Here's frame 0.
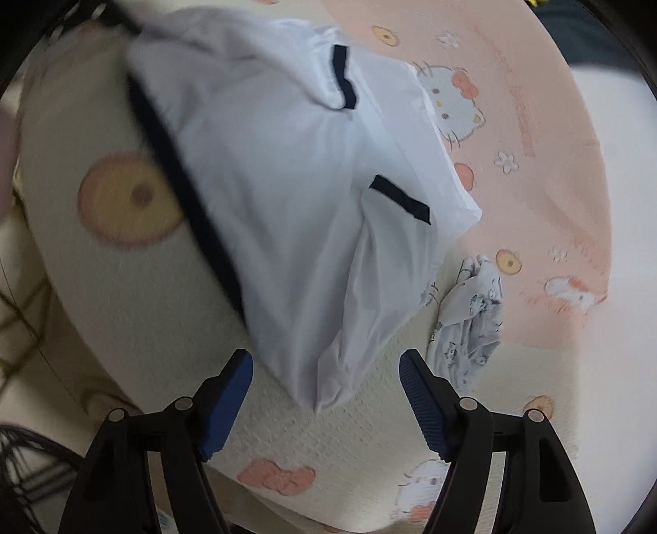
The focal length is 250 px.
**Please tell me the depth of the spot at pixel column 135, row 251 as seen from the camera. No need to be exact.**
approx. 0.09 meters

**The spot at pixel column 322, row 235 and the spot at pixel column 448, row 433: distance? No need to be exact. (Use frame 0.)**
approx. 0.13 meters

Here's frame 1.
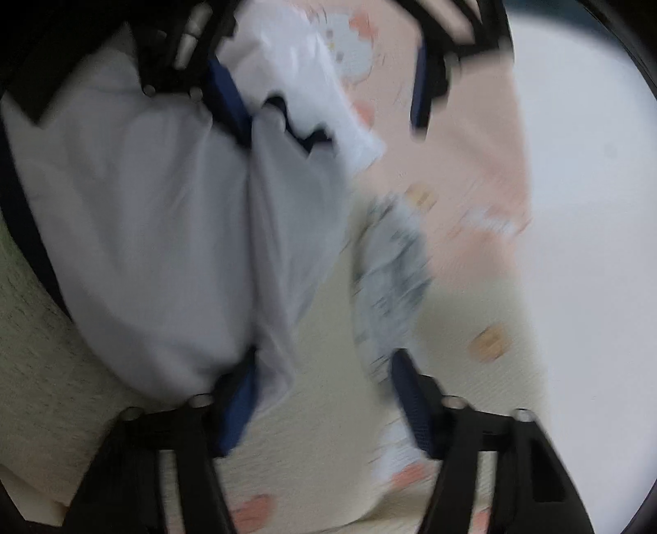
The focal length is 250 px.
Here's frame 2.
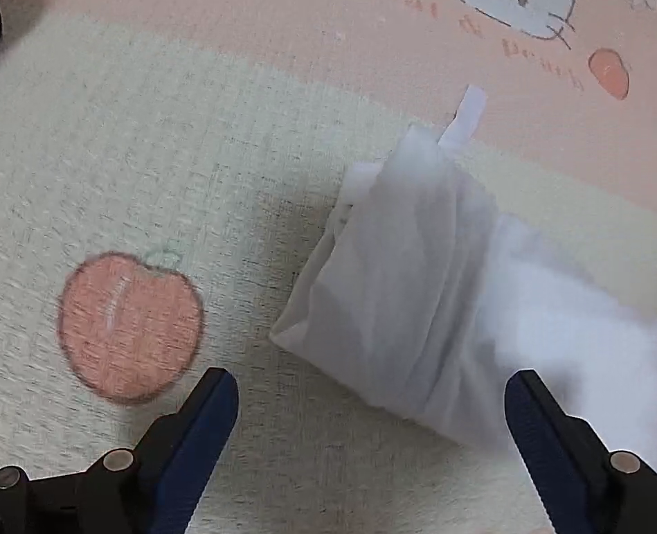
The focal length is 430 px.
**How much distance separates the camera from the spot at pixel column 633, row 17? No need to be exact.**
approx. 0.32 meters

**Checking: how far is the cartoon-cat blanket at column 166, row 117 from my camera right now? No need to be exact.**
approx. 0.17 meters

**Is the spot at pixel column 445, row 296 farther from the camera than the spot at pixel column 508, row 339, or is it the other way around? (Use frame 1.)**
the spot at pixel column 445, row 296

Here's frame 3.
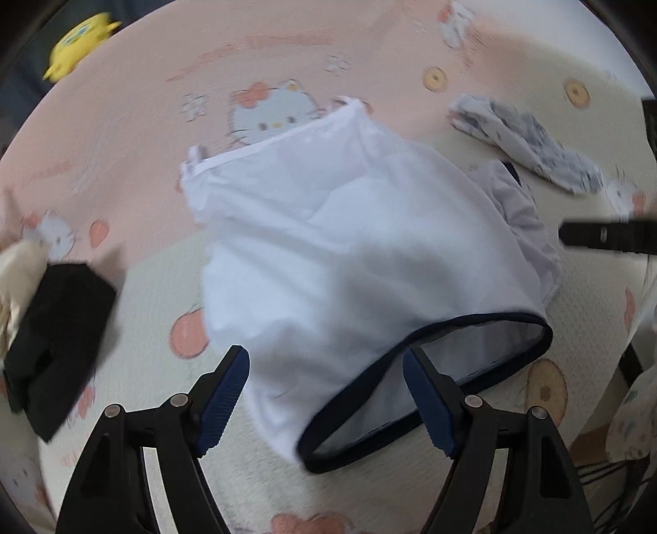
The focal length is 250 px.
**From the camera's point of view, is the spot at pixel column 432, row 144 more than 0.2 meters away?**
yes

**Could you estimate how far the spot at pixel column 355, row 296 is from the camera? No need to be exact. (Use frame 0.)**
approx. 0.16 meters

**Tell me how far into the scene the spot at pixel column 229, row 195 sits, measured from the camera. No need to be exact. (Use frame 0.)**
approx. 0.12 meters

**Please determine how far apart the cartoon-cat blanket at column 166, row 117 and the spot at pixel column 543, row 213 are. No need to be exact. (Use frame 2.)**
approx. 0.21 meters

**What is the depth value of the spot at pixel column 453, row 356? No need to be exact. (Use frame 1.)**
approx. 0.39 meters

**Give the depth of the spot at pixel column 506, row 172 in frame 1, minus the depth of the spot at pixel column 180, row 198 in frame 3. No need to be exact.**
0.07 meters

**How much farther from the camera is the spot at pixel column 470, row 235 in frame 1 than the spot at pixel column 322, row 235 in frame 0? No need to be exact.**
0.35 meters

